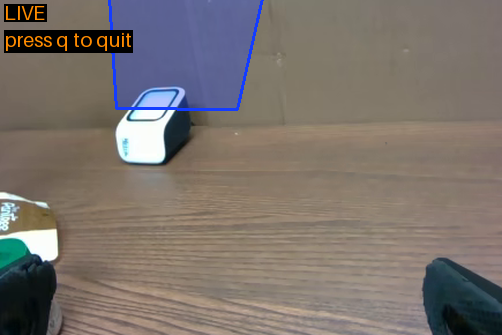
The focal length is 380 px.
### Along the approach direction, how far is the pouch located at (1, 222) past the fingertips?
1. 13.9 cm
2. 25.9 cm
2.

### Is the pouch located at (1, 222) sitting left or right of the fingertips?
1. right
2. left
2.

